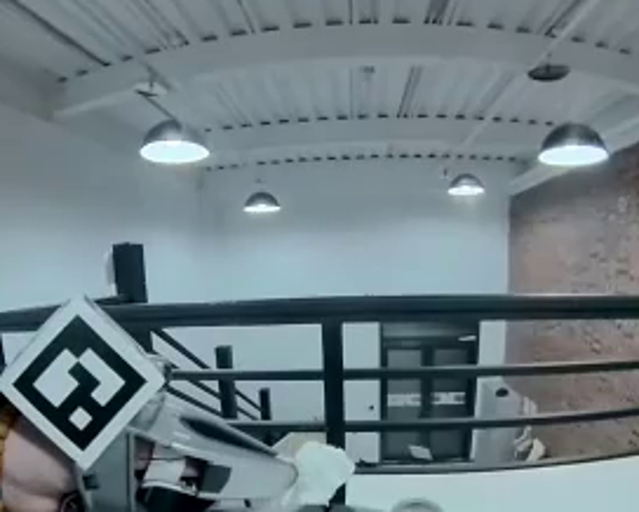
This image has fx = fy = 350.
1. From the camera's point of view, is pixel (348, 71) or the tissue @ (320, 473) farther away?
Pixel (348, 71)
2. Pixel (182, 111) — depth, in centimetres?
Approximately 406.2 cm
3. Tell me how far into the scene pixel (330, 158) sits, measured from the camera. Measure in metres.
Approximately 6.107 m
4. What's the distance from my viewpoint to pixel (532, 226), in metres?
Approximately 5.235 m
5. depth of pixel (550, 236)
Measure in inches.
Approximately 184.5 in
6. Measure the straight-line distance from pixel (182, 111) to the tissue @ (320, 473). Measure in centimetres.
Approximately 455.1 cm
